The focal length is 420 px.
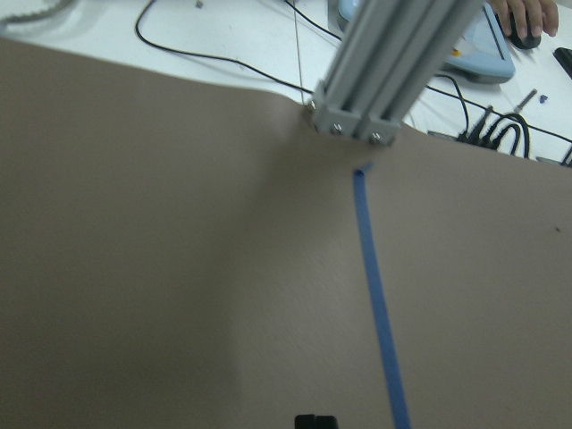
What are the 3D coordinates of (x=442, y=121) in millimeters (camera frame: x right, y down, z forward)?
(219, -133, 581)

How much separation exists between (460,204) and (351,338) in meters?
0.160

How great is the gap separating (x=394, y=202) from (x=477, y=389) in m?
0.149

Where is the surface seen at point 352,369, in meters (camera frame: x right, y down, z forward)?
(0.044, 0.101, 0.275)

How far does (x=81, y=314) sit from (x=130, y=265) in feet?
0.133

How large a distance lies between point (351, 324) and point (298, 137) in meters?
0.153

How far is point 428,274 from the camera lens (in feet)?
1.084

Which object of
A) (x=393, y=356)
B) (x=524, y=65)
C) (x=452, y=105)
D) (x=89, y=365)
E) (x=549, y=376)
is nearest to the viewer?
(x=89, y=365)

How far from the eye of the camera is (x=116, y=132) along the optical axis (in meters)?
0.308

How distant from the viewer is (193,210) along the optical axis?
29.9cm

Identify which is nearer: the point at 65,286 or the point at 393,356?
the point at 65,286

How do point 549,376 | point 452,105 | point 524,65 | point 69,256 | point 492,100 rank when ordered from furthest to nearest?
point 524,65 → point 492,100 → point 452,105 → point 549,376 → point 69,256

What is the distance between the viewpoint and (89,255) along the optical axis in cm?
26.3

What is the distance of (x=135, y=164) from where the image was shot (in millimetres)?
302

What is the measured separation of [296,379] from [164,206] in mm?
148

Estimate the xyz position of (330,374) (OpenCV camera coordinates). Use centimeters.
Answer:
(2.8, 10.2, 26.8)

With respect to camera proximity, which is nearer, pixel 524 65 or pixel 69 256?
pixel 69 256

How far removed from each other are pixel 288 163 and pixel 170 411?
0.192 metres

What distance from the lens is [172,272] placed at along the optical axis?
0.898 ft

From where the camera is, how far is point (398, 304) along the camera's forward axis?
0.311m

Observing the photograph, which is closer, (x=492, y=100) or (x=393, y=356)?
(x=393, y=356)

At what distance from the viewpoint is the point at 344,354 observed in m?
0.279

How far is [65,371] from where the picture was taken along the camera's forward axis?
225 millimetres
